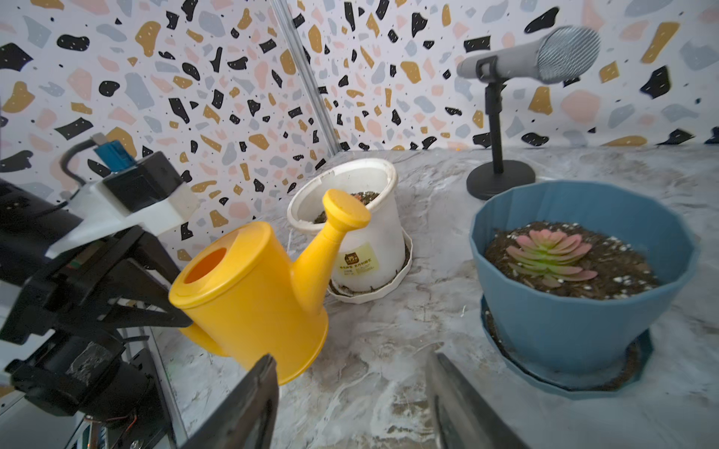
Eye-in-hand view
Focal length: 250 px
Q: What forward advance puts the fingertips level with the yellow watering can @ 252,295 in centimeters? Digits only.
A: 8.7
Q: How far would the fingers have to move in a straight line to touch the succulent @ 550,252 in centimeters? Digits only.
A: 21.7
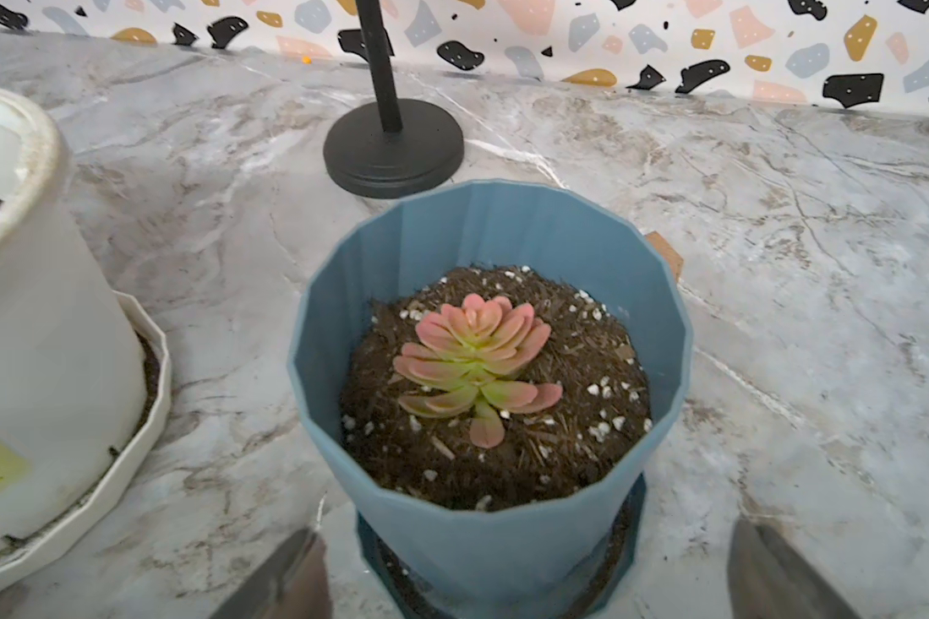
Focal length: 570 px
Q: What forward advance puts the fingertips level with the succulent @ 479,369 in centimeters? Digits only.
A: 11.1
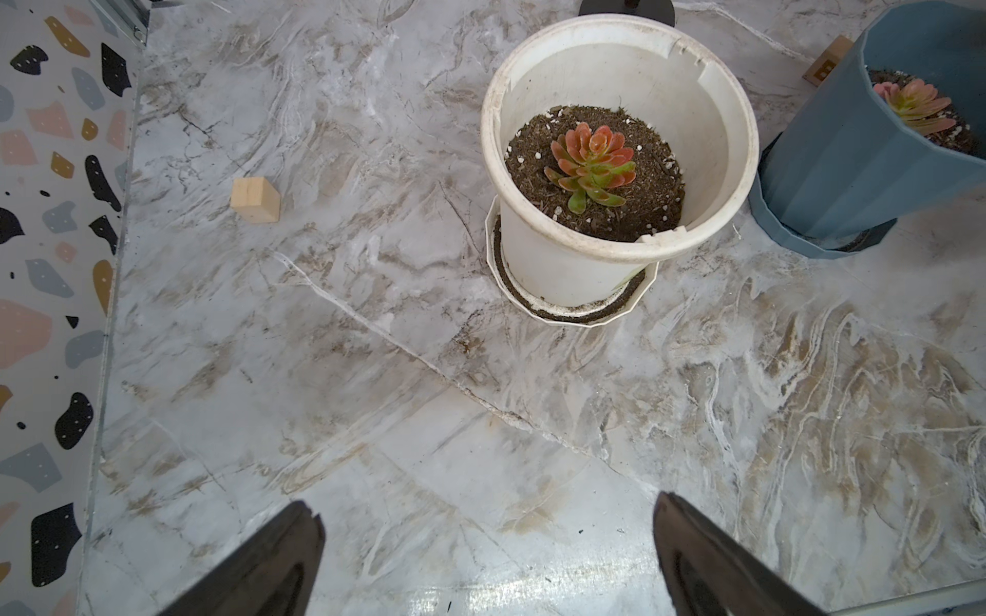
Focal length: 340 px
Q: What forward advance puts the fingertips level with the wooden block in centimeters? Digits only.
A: 27.9
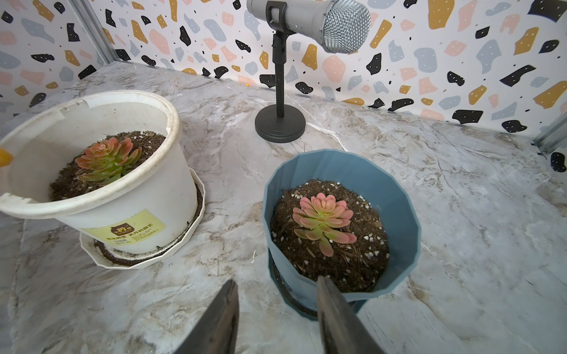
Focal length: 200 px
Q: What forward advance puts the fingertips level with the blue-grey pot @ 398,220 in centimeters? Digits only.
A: 9.3
